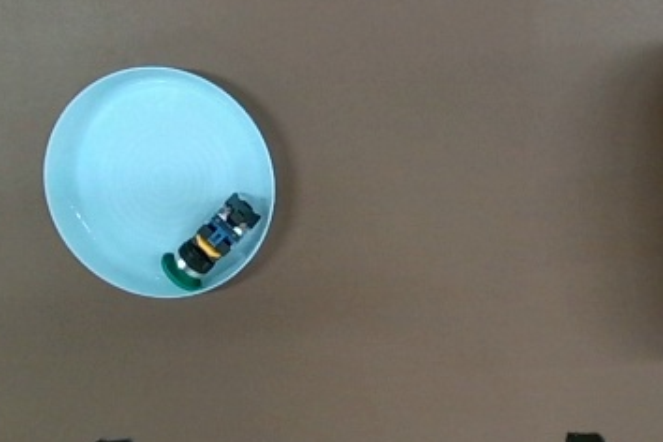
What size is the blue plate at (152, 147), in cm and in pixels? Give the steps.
Actual span ≈ 18.4 cm
Edge pixels: (44, 182), (274, 182)
Span in the image = 274 − 44 = 230 px
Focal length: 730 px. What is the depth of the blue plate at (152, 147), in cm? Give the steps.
Depth = focal length × actual span ÷ span in the image = 730 × 18.4 ÷ 230 = 58.4 cm
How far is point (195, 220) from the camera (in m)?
0.59
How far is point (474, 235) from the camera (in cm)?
58.1
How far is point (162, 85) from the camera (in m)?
0.57
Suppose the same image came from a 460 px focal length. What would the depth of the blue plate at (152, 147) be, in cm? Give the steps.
Depth = focal length × actual span ÷ span in the image = 460 × 18.4 ÷ 230 = 36.8 cm
